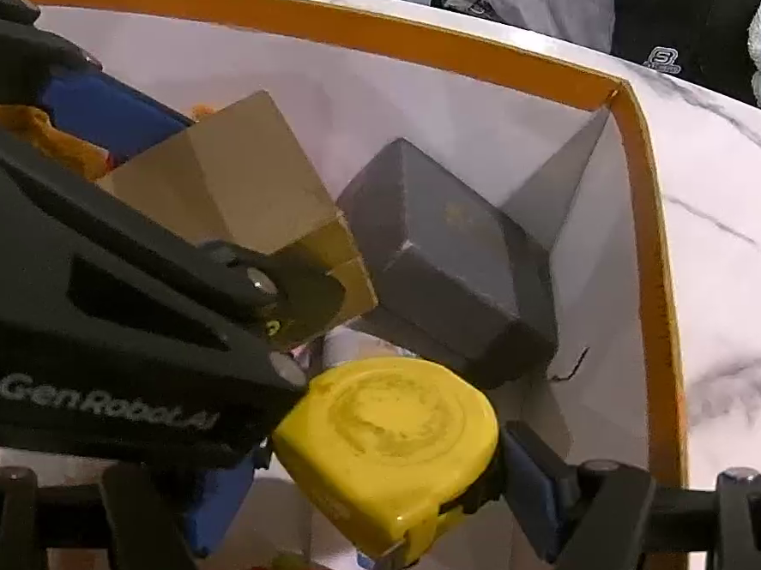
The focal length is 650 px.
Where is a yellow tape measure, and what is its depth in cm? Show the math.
Location: (390, 441)
Opposite edges: (322, 514), (456, 375)
Span in the image = √((456 - 322)² + (514 - 375)²) = 193 px
True span ≈ 4.3 cm
Depth = focal length × true span / span in the image = 650 × 4.3 / 193 = 14.5 cm
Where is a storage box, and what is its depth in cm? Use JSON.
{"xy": [356, 15], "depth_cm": 21.7}
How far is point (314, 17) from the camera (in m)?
0.221
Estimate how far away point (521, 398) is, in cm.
24.3
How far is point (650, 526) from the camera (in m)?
0.087
